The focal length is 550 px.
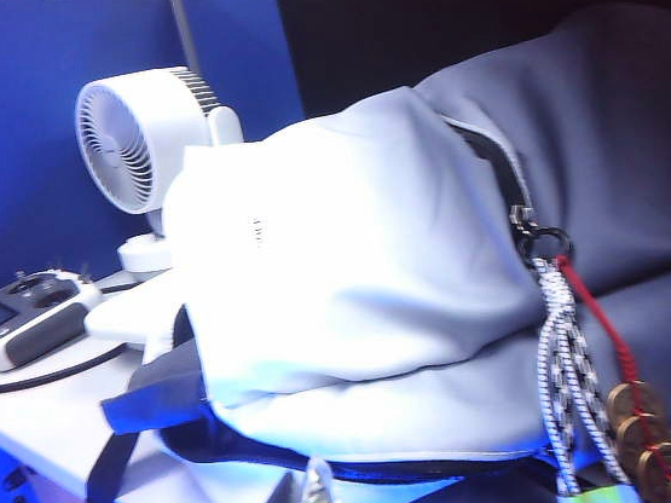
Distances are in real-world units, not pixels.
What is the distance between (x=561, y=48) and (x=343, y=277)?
0.644 feet

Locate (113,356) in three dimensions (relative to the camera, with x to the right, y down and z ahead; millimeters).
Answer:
(-251, 119, 630)

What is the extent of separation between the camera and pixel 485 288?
266 millimetres

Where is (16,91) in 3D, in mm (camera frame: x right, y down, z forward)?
(-466, -234, 825)

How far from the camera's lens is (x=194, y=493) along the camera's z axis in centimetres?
38.9

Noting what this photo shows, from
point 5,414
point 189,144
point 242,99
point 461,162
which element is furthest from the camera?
point 242,99

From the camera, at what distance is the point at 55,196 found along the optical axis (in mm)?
877

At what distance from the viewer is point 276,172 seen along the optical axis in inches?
15.52

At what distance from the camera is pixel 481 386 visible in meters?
0.255

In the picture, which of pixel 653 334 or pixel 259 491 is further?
pixel 259 491

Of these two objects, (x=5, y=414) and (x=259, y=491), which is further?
(x=5, y=414)

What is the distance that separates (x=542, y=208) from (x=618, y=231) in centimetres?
3.6

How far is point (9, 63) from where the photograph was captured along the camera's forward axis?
32.12 inches

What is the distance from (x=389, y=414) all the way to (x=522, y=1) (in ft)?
1.428

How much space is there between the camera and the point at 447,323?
0.275 metres

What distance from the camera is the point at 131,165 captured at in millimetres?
833

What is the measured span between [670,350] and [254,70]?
90.8 centimetres

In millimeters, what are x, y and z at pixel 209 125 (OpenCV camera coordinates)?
(-188, -189, 834)

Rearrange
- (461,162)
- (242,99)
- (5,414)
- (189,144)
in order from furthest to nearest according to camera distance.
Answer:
(242,99) → (189,144) → (5,414) → (461,162)

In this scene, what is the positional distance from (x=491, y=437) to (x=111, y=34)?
94.4 centimetres

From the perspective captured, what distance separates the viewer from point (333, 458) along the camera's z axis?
273 mm

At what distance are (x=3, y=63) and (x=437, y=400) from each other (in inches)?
32.77
